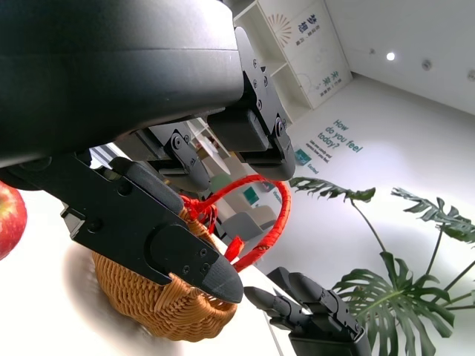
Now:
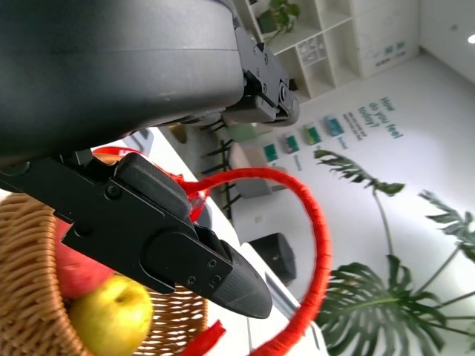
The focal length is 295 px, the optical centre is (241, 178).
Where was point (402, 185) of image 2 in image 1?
[374, 189]
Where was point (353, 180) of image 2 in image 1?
[330, 196]
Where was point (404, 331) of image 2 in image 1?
[416, 317]
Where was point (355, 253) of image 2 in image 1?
[355, 265]
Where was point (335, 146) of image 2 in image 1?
[307, 173]
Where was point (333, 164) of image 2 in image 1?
[309, 187]
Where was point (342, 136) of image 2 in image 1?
[311, 163]
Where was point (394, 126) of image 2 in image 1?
[353, 142]
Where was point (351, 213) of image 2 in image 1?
[340, 229]
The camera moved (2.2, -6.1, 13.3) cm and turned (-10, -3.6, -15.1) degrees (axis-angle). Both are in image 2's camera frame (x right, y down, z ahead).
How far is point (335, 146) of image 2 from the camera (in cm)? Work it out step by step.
Same point in image 1: (307, 173)
Lens distortion: small
With the camera's turn undone = (307, 173) rotated by (10, 3.6, 15.1) degrees = (333, 141)
Shift in y = 141 − 146 = -5 px, too small to triangulate
Estimated depth ≈ 332.5 cm
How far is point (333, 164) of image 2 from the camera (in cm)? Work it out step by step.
Same point in image 1: (309, 187)
Lens distortion: small
With the camera's turn undone = (309, 187) rotated by (10, 3.6, 15.1) degrees = (331, 156)
Shift in y = 156 − 164 = -8 px, too small to triangulate
Estimated depth ≈ 206.2 cm
